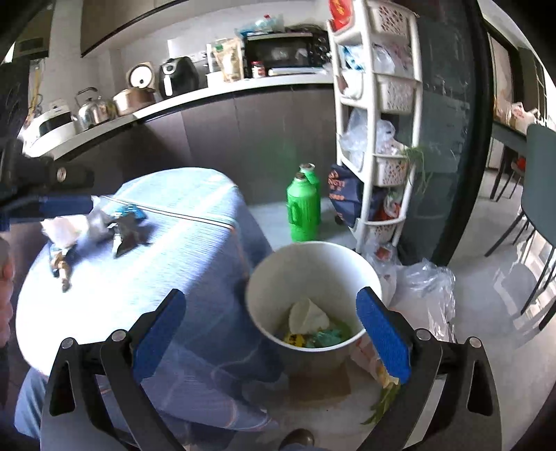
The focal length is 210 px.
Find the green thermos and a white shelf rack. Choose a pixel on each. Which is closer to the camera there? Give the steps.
Green thermos: at (303, 208), depth ≈ 91.8 cm
White shelf rack: at (375, 115), depth ≈ 54.4 cm
Comparison: 54.4 < 91.8
Closer to the camera: white shelf rack
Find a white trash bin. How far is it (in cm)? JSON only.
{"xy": [313, 278], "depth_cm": 39.7}
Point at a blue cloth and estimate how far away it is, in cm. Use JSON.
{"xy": [156, 271], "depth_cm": 21.6}
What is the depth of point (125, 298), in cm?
18.6
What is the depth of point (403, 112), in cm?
53.7
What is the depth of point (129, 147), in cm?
93.1
